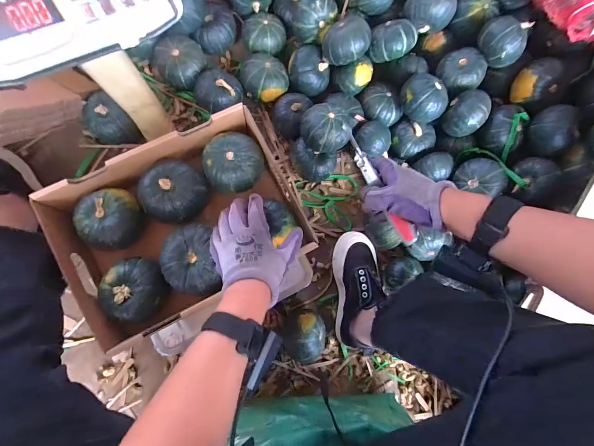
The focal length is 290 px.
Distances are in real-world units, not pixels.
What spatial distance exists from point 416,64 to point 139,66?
1.876 ft

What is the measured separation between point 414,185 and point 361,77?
354 mm

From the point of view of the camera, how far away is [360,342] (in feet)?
1.75

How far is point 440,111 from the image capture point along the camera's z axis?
572 millimetres

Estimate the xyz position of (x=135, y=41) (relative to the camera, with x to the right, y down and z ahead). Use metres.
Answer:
(-0.187, -0.209, 0.348)

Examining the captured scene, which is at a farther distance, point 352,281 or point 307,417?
point 352,281

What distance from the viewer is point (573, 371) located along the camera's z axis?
0.26 meters

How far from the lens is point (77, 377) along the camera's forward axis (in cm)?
54.1

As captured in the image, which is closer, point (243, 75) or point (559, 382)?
point (559, 382)

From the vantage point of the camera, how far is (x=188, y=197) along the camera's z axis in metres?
0.46

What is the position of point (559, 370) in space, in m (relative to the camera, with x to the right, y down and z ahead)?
(0.247, 0.138, 0.269)

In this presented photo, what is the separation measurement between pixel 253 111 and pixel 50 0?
375 mm

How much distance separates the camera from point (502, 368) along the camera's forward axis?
0.30 meters

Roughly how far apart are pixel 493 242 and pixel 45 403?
48.0 centimetres

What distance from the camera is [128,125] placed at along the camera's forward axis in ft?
1.85

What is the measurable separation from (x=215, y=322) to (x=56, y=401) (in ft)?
0.57

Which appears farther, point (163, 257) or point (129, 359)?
point (129, 359)

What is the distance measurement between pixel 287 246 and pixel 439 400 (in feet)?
1.62

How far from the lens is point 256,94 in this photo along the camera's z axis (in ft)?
1.98

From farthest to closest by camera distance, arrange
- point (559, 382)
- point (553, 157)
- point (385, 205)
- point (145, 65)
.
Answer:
point (145, 65), point (553, 157), point (385, 205), point (559, 382)

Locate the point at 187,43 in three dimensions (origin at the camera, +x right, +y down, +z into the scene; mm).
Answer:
(-214, -349, 586)

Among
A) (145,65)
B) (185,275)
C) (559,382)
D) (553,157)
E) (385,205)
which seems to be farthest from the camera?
(145,65)

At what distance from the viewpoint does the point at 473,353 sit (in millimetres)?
332
